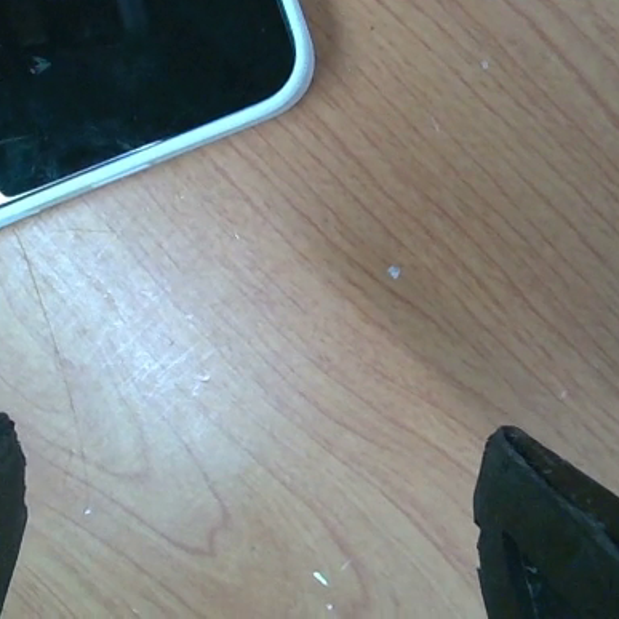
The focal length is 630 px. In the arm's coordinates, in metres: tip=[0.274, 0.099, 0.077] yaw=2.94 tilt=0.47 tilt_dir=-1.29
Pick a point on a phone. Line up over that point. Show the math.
Phone: at (45, 59)
Spot straight below the gripper: (316, 339)
Offset right in the picture: about -0.070 m
Offset up in the picture: about 0.073 m
Picture right, in the arm's axes = (cos(yaw), sin(yaw)) = (cos(2.94), sin(2.94)) = (-0.980, 0.200)
Picture up, in the arm's axes = (-sin(yaw), cos(yaw)) = (-0.200, -0.980)
Move = offset right * picture right + offset up * picture up = -0.070 * (-0.980, 0.200) + 0.073 * (-0.200, -0.980) = (0.054, -0.086) m
Target = tip + move = (0.274, 0.099) + (0.054, -0.086) = (0.328, 0.013) m
Length of the move = sqrt(0.054^2 + (-0.086)^2) = 0.102 m
Lined up to begin with (within 0.02 m)? 0.102 >= 0.02, so no
